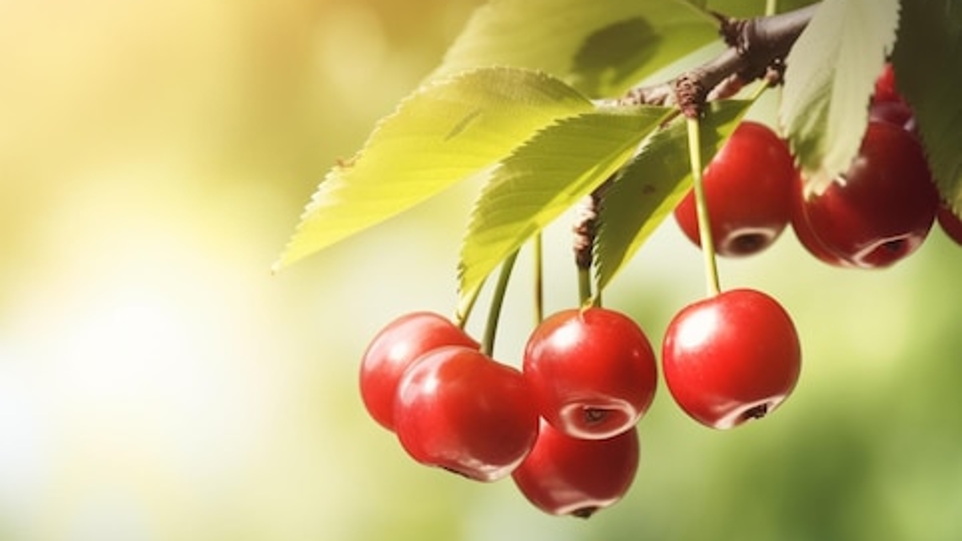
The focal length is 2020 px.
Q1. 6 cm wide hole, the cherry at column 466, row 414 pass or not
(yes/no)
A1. yes

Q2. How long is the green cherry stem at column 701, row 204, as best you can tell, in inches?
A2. 1.1 in

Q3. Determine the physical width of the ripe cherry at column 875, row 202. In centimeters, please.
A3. 2.1 cm

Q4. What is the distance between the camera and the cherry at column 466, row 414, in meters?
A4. 0.307 m

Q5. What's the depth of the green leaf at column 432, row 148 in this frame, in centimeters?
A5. 31.4 cm

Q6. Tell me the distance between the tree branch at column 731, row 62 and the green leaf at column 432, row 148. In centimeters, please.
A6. 4.9 cm

